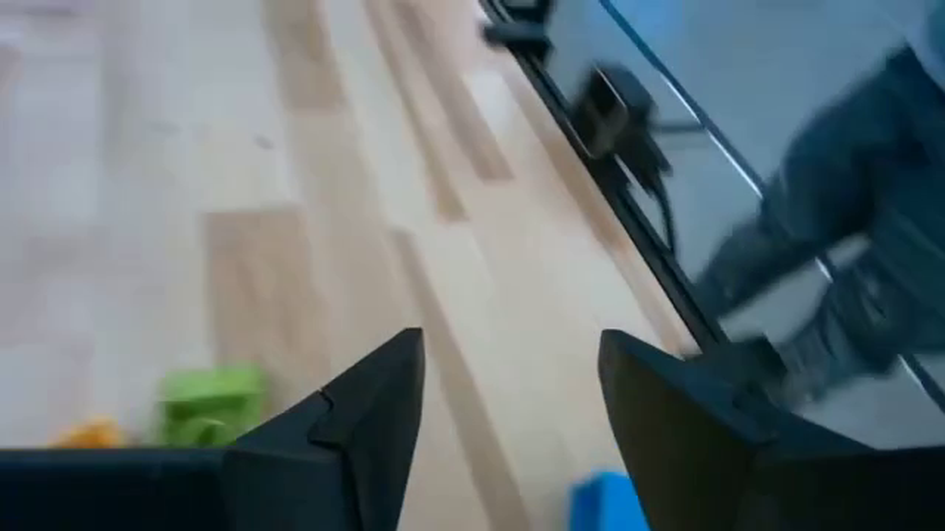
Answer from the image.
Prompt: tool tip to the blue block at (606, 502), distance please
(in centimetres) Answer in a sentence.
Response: It measures 9.1 centimetres.

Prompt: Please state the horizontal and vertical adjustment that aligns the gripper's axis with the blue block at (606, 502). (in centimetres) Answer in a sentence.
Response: The gripper should go 3.5 centimetres right and 7.8 centimetres down.

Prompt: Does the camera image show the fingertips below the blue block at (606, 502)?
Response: No.

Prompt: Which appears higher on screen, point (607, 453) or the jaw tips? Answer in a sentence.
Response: The jaw tips are higher in the frame.

